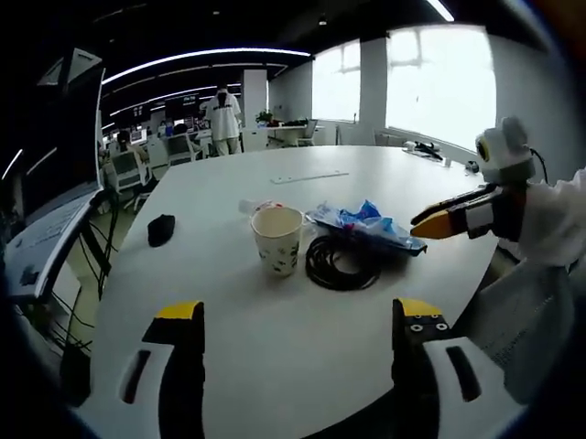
the flat white strip near (310, 176) camera depth: 0.66 meters
the crumpled blue-and-white plastic packet near (367, 224) distance from viewpoint: 0.26 meters
more distant: the point at (368, 102) or the point at (390, 251): the point at (368, 102)
the point at (217, 135) depth (from camera): 2.43 meters
